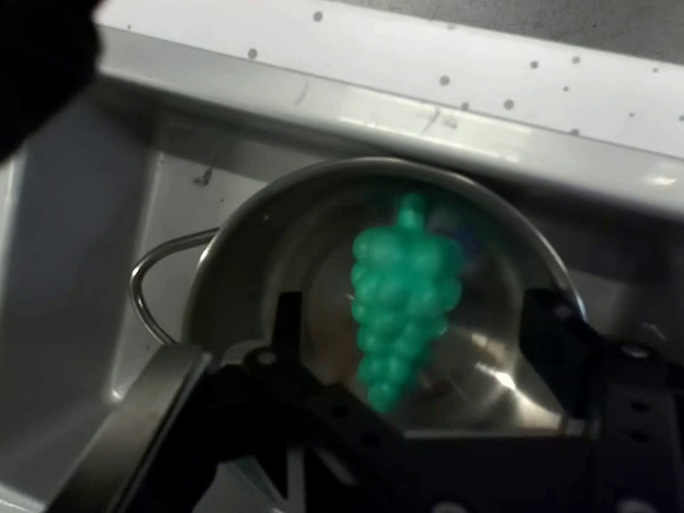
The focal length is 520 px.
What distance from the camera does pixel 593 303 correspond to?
17.9 centimetres

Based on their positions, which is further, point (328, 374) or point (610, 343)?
point (328, 374)

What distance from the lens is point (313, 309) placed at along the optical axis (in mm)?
198

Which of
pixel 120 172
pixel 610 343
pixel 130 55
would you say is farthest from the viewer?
pixel 120 172

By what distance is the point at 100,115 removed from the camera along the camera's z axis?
0.200m

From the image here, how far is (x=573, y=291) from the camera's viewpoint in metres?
0.154

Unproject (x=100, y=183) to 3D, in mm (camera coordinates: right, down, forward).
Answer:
(-98, -30, 211)

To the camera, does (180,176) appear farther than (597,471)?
Yes

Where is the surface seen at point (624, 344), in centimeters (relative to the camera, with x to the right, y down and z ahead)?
(6.7, 2.1, 12.7)

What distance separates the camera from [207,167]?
21.2 centimetres

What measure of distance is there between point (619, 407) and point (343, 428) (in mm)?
50

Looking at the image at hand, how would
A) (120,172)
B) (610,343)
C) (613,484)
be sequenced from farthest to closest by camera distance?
(120,172) → (610,343) → (613,484)

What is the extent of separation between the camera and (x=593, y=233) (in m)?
0.175

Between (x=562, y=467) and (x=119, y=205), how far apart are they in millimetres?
193

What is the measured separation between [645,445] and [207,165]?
0.177 m

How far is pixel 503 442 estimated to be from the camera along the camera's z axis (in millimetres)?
95

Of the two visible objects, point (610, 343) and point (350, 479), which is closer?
point (350, 479)

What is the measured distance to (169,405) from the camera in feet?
0.329

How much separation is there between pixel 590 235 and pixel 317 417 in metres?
0.127

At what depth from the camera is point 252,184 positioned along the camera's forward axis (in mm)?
207

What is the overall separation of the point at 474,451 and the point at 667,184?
93 millimetres

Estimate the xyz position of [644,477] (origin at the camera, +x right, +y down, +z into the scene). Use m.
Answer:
(0.043, 0.031, 0.075)
